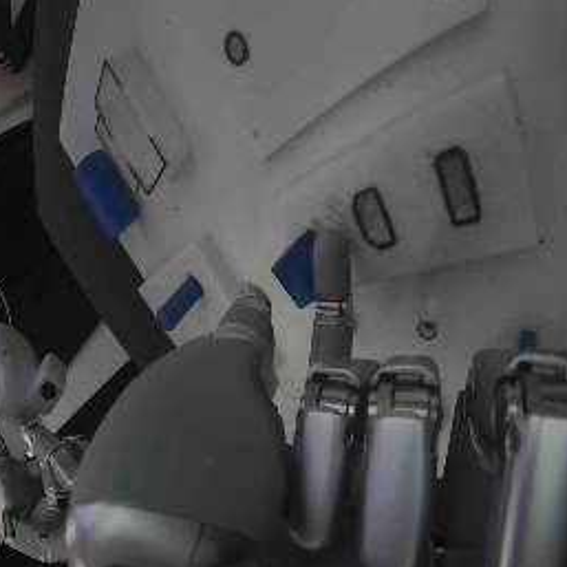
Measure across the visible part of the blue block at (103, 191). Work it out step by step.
Actual size ≈ 5.6 cm
Edges: (85, 159), (124, 228)
Size in pixels = √((124 - 85)² + (228 - 159)²) = 79 px
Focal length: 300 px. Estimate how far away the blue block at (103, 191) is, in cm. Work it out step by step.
Depth = focal length · actual size / size in pixels = 300 · 5.6 / 79 = 21.3 cm
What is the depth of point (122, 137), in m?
0.163
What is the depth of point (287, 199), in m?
0.134
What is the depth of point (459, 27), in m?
0.064
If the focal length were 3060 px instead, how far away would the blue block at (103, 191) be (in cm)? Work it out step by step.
Depth = focal length · actual size / size in pixels = 3060 · 5.6 / 79 = 216.9 cm
